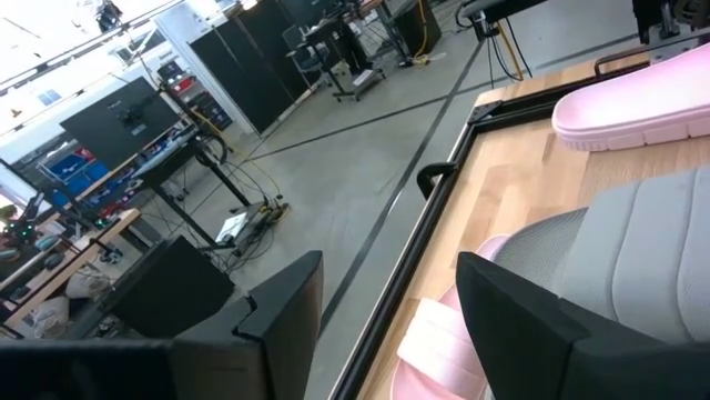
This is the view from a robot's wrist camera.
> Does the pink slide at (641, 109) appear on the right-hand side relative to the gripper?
Yes.
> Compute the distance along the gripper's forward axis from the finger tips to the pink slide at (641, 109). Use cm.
21.9 centimetres or so.
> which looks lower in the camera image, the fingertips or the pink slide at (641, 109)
In the camera image, the fingertips appear lower than the pink slide at (641, 109).
